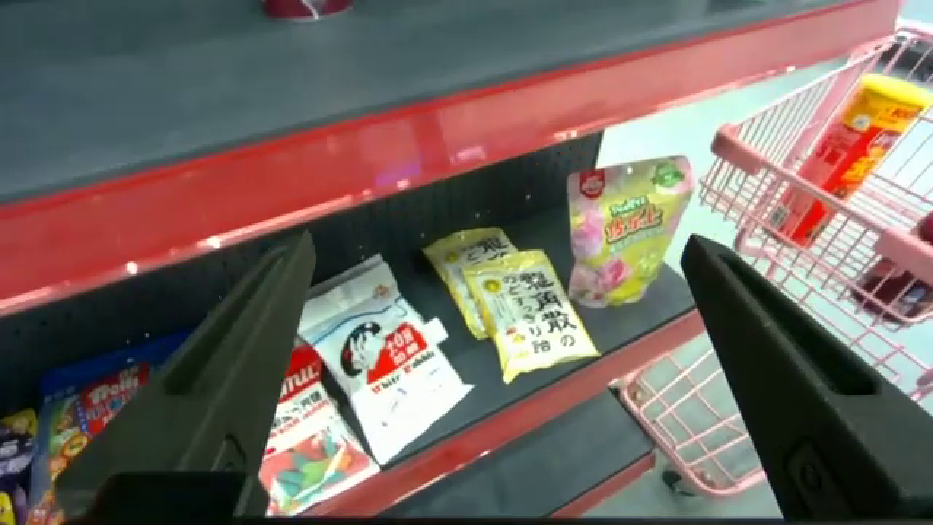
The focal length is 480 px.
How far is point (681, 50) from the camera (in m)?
0.294
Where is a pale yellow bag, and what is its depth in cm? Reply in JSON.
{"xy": [532, 309], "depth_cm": 63.9}
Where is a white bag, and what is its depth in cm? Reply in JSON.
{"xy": [382, 362], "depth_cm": 56.3}
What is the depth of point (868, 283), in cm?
54.1
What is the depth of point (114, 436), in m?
0.069
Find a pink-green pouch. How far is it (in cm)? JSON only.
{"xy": [627, 231], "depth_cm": 61.1}
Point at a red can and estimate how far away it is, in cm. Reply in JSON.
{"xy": [862, 130], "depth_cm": 52.9}
